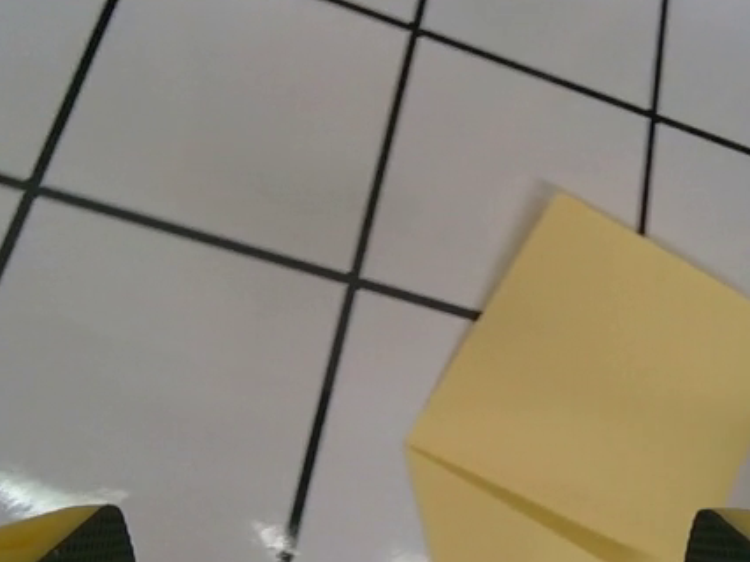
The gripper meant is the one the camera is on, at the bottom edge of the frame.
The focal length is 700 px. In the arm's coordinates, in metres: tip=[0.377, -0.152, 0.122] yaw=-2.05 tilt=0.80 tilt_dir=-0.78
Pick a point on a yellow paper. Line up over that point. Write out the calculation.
Yellow paper: pixel (596, 410)
Going straight down, the gripper lands at: (290, 519)
Offset right in the picture ~ 0.101 m
Offset up in the picture ~ 0.034 m
Picture right, in the arm's axes = (cos(yaw), sin(yaw)) = (cos(-2.05), sin(-2.05)) = (-0.461, -0.887)
Picture up, in the arm's axes = (-sin(yaw), cos(yaw)) = (0.887, -0.461)
Move = offset right * picture right + offset up * picture up = 0.101 * (-0.461, -0.887) + 0.034 * (0.887, -0.461) = (-0.016, -0.105) m
Goal = tip + move = (0.377, -0.152) + (-0.016, -0.105) = (0.361, -0.257) m
Distance to move = sqrt((-0.016)**2 + (-0.105)**2) = 0.106 m
Already lined up (within 0.02 m)? 0.106 >= 0.02, so no
